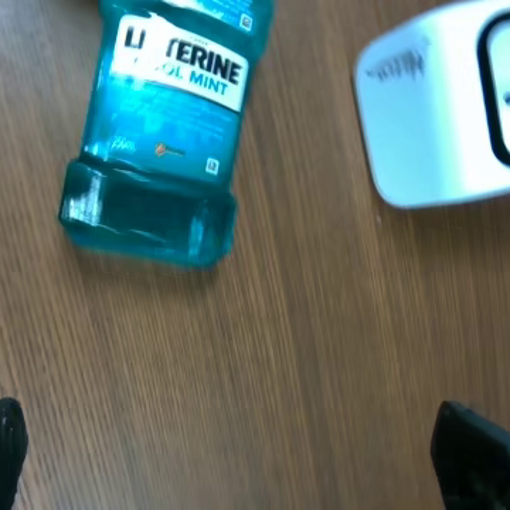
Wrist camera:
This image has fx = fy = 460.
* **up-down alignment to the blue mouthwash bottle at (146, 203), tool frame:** up: 0.9 cm
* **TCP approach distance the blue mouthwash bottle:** 11.6 cm
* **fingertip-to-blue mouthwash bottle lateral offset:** left: 3.6 cm
